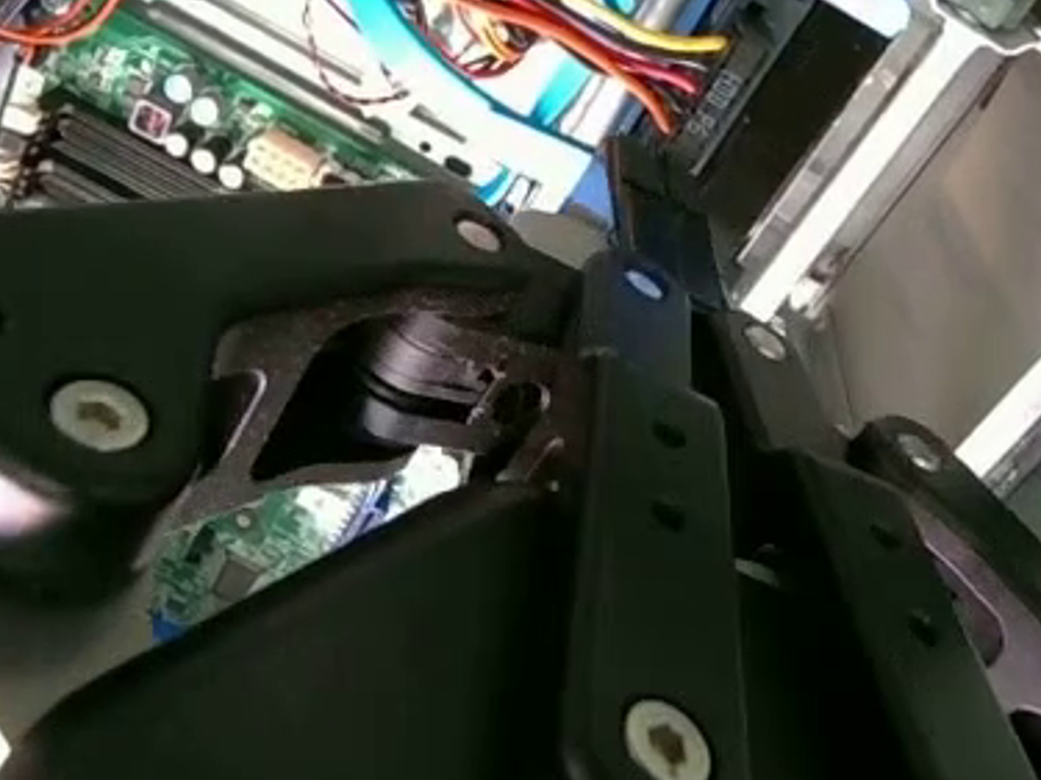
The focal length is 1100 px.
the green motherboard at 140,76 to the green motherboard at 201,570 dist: 7 inches
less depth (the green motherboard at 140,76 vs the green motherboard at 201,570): the green motherboard at 140,76
